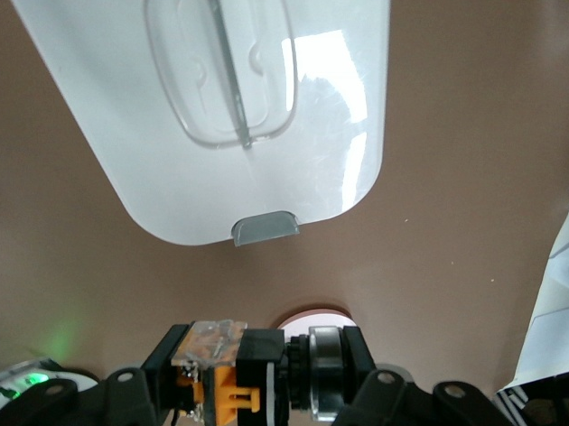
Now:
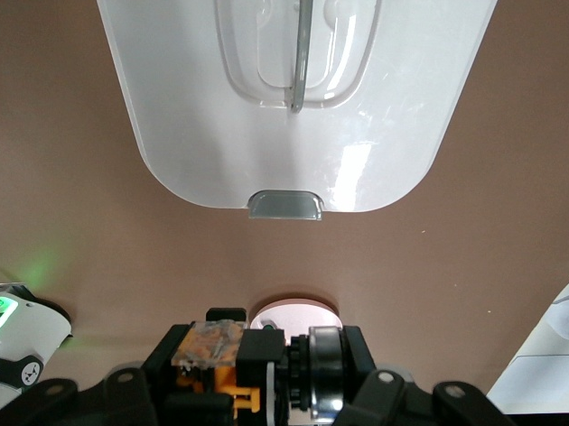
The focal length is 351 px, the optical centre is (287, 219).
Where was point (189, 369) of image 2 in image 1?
moved
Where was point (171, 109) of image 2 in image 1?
[145, 170]
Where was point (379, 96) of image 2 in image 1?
[316, 117]
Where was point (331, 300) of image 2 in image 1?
[341, 305]
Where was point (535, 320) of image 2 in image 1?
[538, 279]
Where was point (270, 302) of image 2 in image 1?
[286, 318]
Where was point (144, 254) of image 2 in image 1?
[155, 303]
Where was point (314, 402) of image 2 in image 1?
moved
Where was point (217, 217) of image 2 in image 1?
[213, 253]
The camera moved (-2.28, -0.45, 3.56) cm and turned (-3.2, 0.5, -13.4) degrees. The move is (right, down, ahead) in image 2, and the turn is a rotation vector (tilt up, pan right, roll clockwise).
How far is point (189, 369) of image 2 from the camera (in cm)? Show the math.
In image 1: it moved, so can't triangulate
Depth by eye ≈ 12.4 cm
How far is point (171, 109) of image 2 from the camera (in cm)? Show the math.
In image 1: (145, 170)
Lens distortion: small
Without the rotation = (145, 170) rotated by (3.2, -0.5, 13.4) degrees = (157, 117)
Parallax in x = 157 - 171 = -14 px
Pixels from centre = 157 - 287 = -130 px
Depth = (focal length * move right - pixels from centre * move ahead) / parallax = (351 * (-2.28) - (-130) * 3.56) / (-14) = (-800.28 - (-462.8)) / (-14) = -337.48 / (-14) = 24.1 cm
